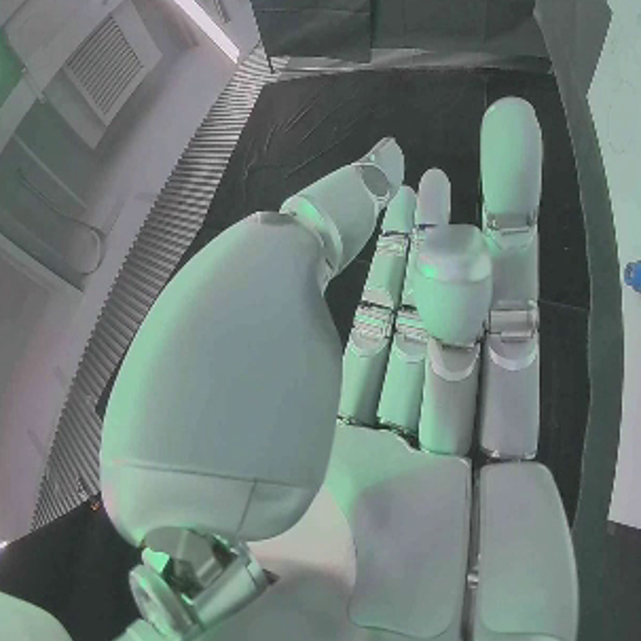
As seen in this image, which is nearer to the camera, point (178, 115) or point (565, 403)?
point (565, 403)

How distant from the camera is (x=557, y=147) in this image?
2.296 feet

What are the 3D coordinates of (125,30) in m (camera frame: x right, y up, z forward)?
(-1.322, 1.471, 1.223)

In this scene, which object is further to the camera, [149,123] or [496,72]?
[149,123]

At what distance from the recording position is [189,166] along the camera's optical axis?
1.327 meters

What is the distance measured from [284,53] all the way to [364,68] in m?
0.453

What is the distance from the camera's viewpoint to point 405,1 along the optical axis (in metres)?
0.820

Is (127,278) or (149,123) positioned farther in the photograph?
(149,123)

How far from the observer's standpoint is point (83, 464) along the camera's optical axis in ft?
3.021

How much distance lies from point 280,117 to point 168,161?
2.392ft

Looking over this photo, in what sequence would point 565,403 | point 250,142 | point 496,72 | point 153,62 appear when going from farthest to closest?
point 153,62 > point 250,142 > point 496,72 > point 565,403

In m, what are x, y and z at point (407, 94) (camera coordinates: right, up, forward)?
(0.354, 0.714, 0.965)

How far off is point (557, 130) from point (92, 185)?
235.1 centimetres

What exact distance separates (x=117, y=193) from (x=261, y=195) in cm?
101.8

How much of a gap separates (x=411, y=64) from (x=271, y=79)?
2.572 ft

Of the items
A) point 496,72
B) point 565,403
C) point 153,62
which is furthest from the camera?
point 153,62

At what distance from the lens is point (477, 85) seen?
0.867 m

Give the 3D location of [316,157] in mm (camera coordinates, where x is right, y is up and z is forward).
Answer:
(-16, 490, 1007)

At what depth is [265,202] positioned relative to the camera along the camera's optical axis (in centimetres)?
100.4

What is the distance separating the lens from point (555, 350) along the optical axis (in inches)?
23.26

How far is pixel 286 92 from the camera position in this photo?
4.061ft

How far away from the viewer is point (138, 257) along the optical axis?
1.214 meters

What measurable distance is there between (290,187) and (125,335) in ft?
2.812
